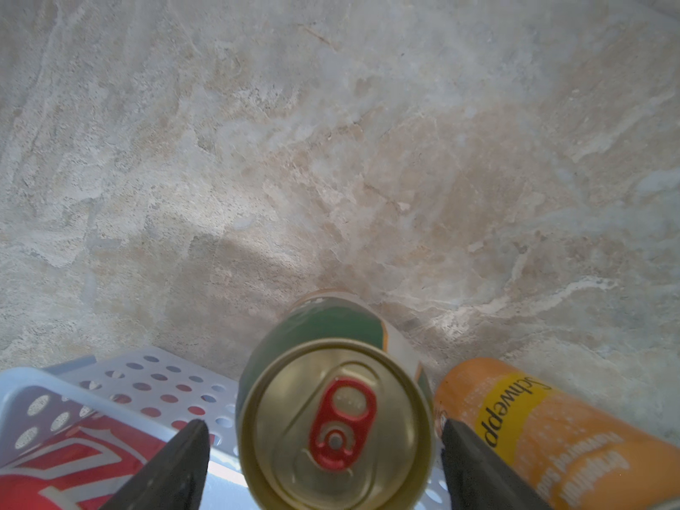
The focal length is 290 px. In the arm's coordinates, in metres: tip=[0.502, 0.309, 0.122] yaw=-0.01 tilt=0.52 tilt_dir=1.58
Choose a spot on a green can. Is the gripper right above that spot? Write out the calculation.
Green can: pixel (335, 431)
Spot straight below the gripper: (326, 434)
Offset right in the image ≈ 0.003 m
Offset up in the image ≈ 0.008 m
Image right, in the arm's axes = (cos(yaw), sin(yaw)) = (cos(-0.01), sin(-0.01)) = (1.000, -0.010)
Image up, in the arm's axes = (-sin(yaw), cos(yaw)) = (0.010, 1.000)
Move = offset right × image right + offset up × image up = 0.003 × (1.000, -0.010) + 0.008 × (0.010, 1.000) = (0.003, 0.008) m
Target = tip + move = (0.502, 0.309) + (0.003, 0.008) = (0.505, 0.317) m
Distance to move = √(0.003² + 0.008²) = 0.009 m
Lined up (within 0.02 m)? 0.009 < 0.02, so yes
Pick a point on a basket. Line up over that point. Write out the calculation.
Basket: pixel (162, 392)
Spot straight below the gripper: (326, 434)
Offset right in the image ≈ -0.082 m
Offset up in the image ≈ -0.004 m
Image right, in the arm's axes = (cos(yaw), sin(yaw)) = (cos(-0.01), sin(-0.01)) = (1.000, -0.010)
Image up, in the arm's axes = (-sin(yaw), cos(yaw)) = (0.010, 1.000)
Move = offset right × image right + offset up × image up = -0.082 × (1.000, -0.010) + (-0.004) × (0.010, 1.000) = (-0.082, -0.003) m
Target = tip + move = (0.502, 0.309) + (-0.082, -0.003) = (0.420, 0.306) m
Distance to move = √((-0.082)² + (-0.003)²) = 0.082 m
Lined up already (within 0.02 m)? 0.082 ≥ 0.02, so no
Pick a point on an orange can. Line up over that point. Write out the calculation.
Orange can: pixel (593, 464)
Spot straight below the gripper: (326, 434)
Offset right in the image ≈ 0.086 m
Offset up in the image ≈ -0.007 m
Image right, in the arm's axes = (cos(yaw), sin(yaw)) = (cos(-0.01), sin(-0.01)) = (1.000, -0.010)
Image up, in the arm's axes = (-sin(yaw), cos(yaw)) = (0.010, 1.000)
Move = offset right × image right + offset up × image up = 0.086 × (1.000, -0.010) + (-0.007) × (0.010, 1.000) = (0.086, -0.008) m
Target = tip + move = (0.502, 0.309) + (0.086, -0.008) = (0.588, 0.301) m
Distance to move = √(0.086² + (-0.008)²) = 0.086 m
Lined up already (within 0.02 m)? 0.086 ≥ 0.02, so no
